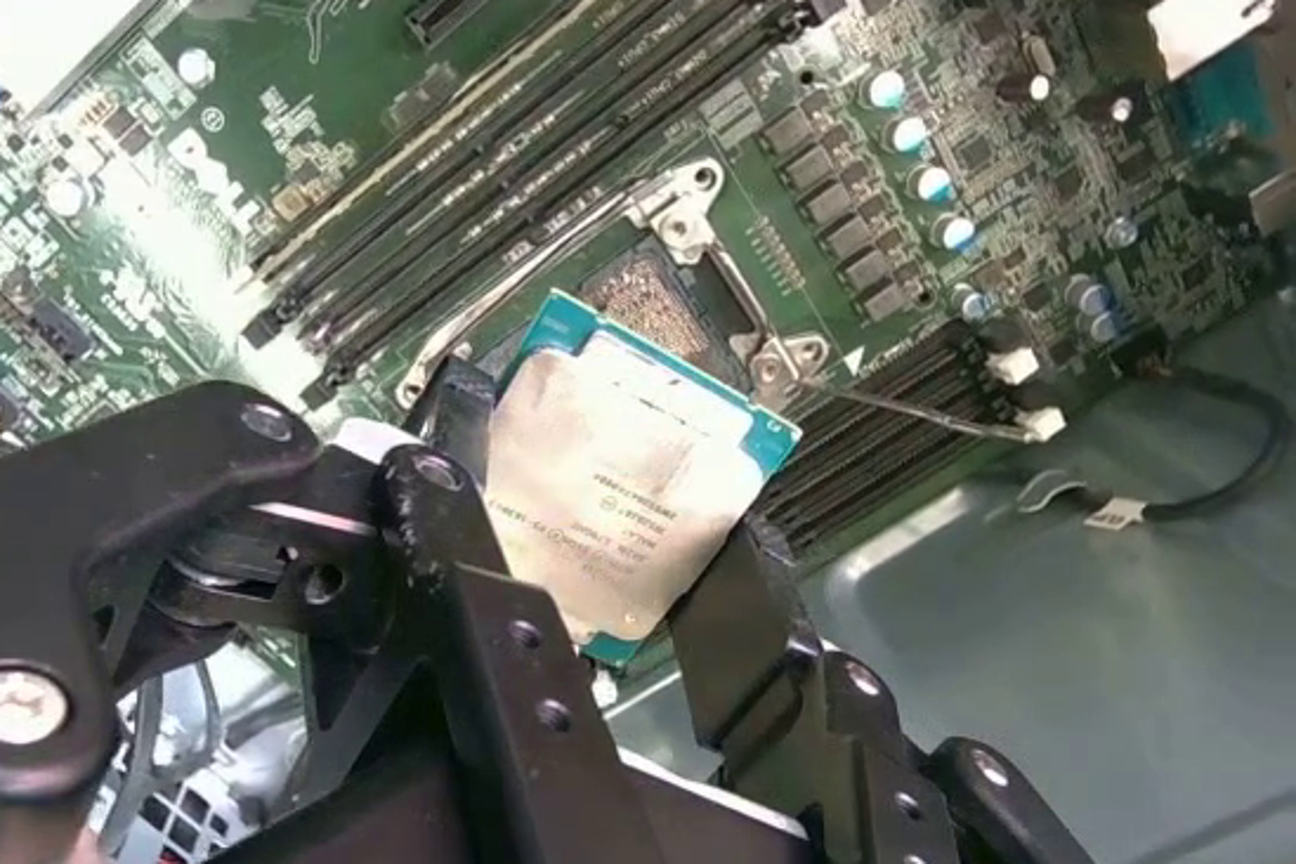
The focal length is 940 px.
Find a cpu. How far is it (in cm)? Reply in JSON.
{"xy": [636, 511], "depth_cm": 14.9}
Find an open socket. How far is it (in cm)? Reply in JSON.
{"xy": [695, 289], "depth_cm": 24.6}
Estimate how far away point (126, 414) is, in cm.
9.5
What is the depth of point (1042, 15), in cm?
22.0
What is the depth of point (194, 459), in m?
0.095
